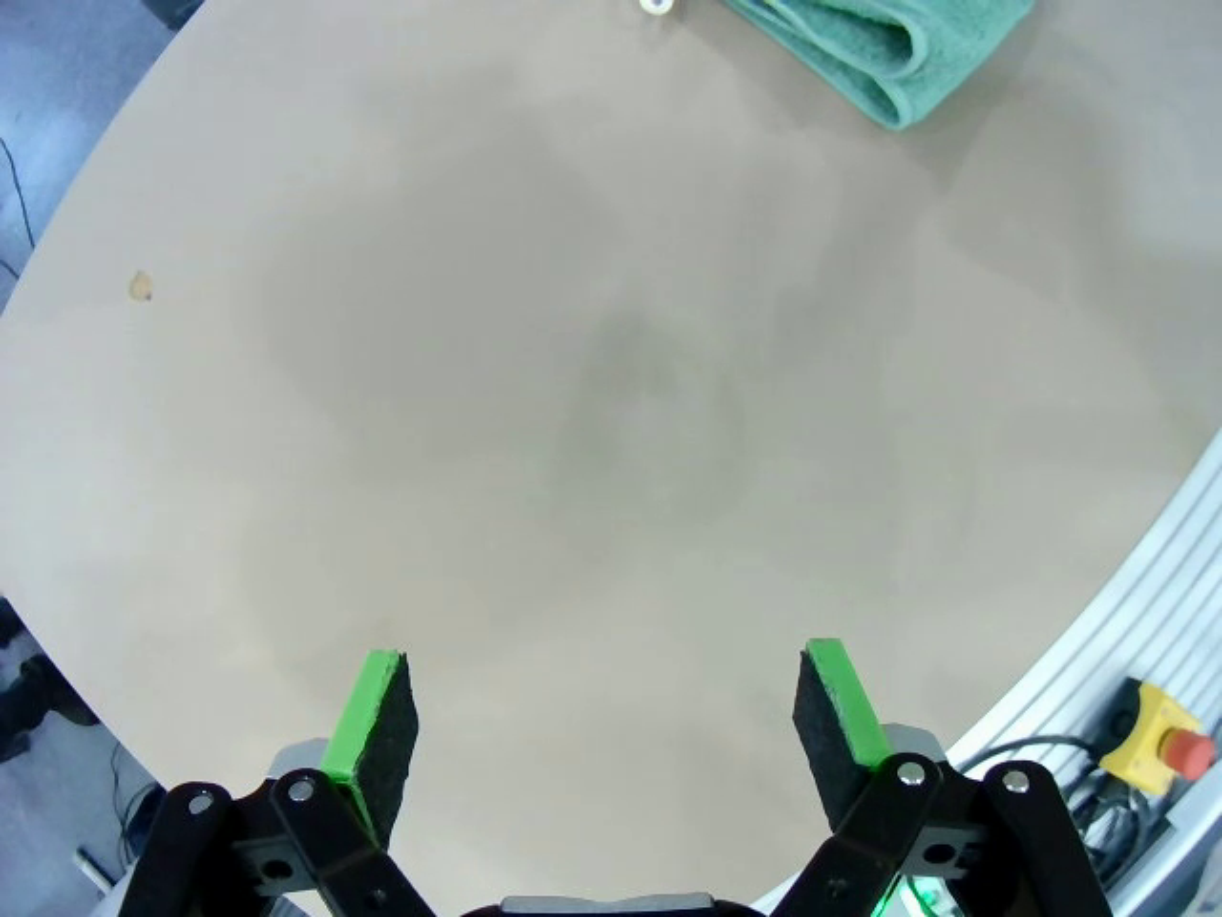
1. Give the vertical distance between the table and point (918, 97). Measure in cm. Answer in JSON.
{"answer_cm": 2.5}
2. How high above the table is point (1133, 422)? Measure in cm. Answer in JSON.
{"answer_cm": 0.0}
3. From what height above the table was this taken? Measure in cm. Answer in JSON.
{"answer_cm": 30.9}
